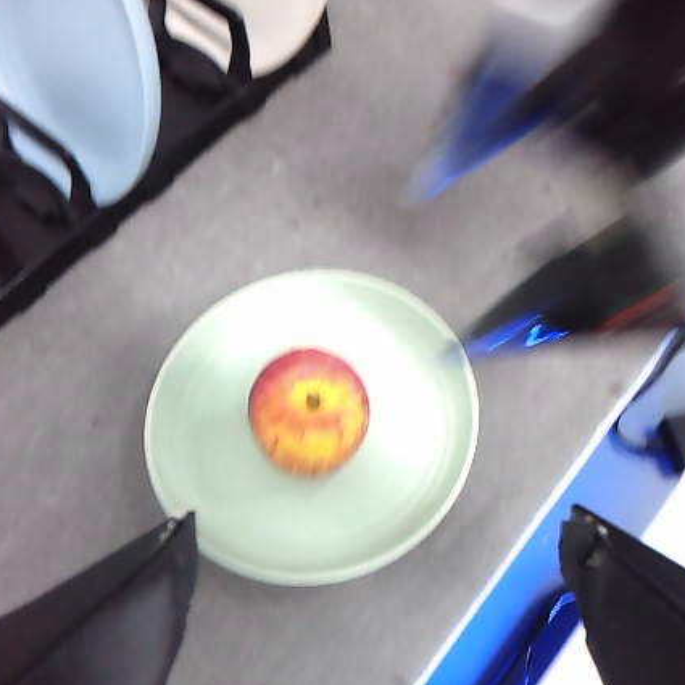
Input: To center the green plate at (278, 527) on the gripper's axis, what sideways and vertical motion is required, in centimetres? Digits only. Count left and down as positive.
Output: (+6.1, +16.0)
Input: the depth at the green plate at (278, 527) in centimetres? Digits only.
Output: 43.5
